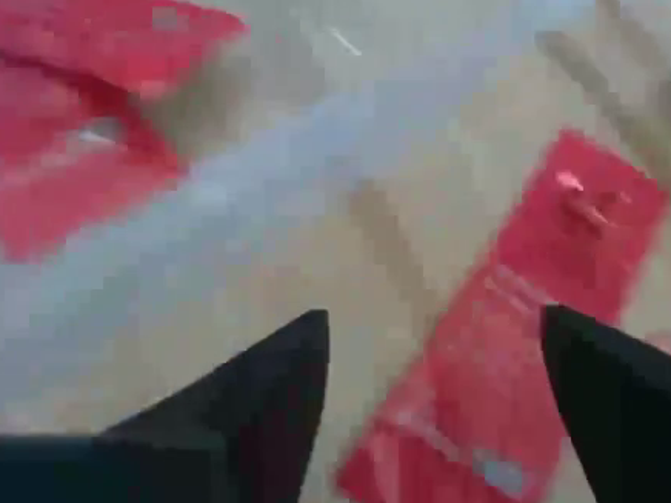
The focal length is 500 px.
Prompt: How far is it, along the gripper's heading, from the fingertips to the red packet at (x=522, y=299)?
Response: Roughly 0.03 metres.

Prompt: Does the extended centerline of the gripper come within 0.01 metres of the red packet at (x=522, y=299)? (yes/no)
Response: No

